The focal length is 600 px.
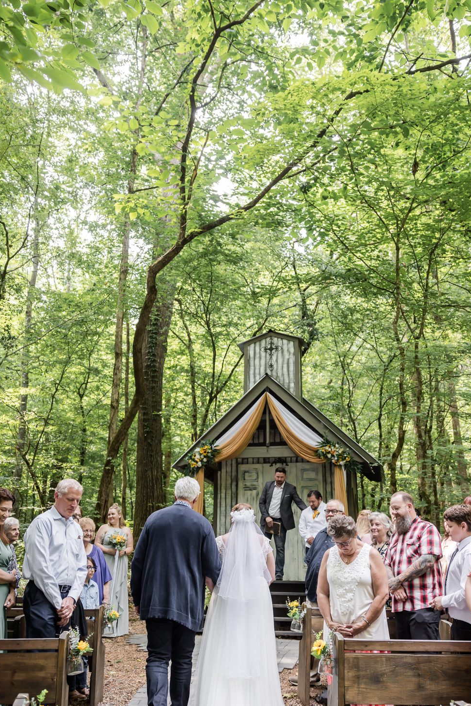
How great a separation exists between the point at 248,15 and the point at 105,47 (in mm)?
8938

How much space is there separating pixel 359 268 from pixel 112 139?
20.2 feet

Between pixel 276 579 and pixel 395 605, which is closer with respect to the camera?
pixel 395 605

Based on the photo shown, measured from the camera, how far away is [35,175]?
47.1 feet

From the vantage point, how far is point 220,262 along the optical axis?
15.7 metres

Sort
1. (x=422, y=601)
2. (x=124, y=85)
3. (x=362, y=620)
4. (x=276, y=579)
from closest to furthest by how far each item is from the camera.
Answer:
(x=362, y=620) → (x=422, y=601) → (x=276, y=579) → (x=124, y=85)

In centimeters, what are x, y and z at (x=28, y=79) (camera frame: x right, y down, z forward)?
(-97, -128, 282)

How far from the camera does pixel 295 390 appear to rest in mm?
13869

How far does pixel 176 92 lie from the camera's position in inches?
579

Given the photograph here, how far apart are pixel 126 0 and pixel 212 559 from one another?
485 cm

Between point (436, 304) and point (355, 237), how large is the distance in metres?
2.55

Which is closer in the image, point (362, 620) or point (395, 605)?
point (362, 620)

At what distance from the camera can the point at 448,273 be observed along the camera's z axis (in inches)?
550

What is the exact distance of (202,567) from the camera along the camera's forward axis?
5.24 m

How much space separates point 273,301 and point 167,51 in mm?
8693

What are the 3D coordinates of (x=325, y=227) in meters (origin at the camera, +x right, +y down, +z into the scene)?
(1.90, -2.64, 12.69)

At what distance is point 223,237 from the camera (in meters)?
15.9

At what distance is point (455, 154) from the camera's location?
1062 centimetres

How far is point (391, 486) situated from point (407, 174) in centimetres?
597

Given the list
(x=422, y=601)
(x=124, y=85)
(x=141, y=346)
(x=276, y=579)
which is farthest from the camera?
(x=124, y=85)

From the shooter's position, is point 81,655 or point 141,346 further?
point 141,346

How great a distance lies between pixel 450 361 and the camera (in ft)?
39.8

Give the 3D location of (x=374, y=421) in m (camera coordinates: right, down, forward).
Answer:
(4.48, 2.22, 19.29)
